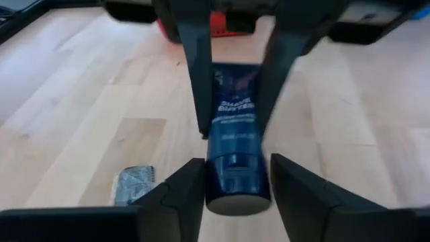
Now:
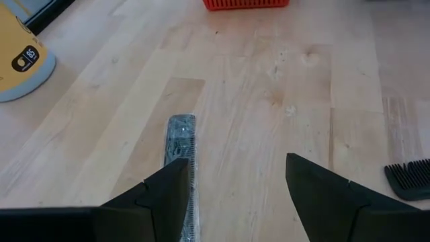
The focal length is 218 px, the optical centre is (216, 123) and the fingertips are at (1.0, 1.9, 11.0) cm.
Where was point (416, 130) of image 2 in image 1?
[418, 164]
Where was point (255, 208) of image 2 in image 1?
out of view
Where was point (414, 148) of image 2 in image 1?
[422, 185]
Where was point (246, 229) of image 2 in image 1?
out of view
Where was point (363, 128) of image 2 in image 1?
[358, 164]
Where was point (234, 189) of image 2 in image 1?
out of view
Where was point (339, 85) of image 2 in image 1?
[322, 116]
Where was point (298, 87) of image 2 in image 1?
[278, 121]
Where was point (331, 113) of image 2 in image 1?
[319, 150]
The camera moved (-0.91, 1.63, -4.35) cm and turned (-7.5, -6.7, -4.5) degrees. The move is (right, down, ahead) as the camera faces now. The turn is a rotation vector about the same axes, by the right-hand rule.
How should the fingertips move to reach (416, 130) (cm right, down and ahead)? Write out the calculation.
Match in image 1: (418, 164)
Lens distortion: small
Corrected for the turn = (418, 164) rotated by (7.5, 6.7, 4.5) degrees = (462, 157)
Disparity in x = 462 − 416 = 46 px
Pixels from centre = 462 − 216 = 246 px
Depth = (focal length × move right − pixels from centre × move ahead) ÷ disparity = (218 × (-0.91) − 246 × (-4.35)) ÷ 46 = (-198.38 − (-1070.1)) ÷ 46 = 871.72 ÷ 46 = 19.0 cm
Right of the camera ≈ 17.7 cm
Down from the camera ≈ 0.6 cm
From the fingertips = (right, down, depth) − fingertips = (17.7, 0.6, 19.0) − (1.0, 1.9, 11.0) = (16.7, -1.3, 8.0) cm
Is that point where the fingertips would close? no
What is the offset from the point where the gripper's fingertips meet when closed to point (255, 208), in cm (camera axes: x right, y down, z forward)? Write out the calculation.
Match in image 1: out of view, so can't triangulate
Estimated depth ≈ 17.6 cm
Right of the camera = (x − centre x) × depth ÷ focal length = (255 − 216) × 17.6 ÷ 218 = 3.1 cm
Down from the camera = (y − centre y) × depth ÷ focal length = (208 − 123) × 17.6 ÷ 218 = 6.9 cm
From the fingertips = (right, down, depth) − fingertips = (3.1, 6.9, 17.6) − (1.0, 1.9, 11.0) = (2.1, 5.0, 6.6) cm
Is that point where the fingertips would close? no
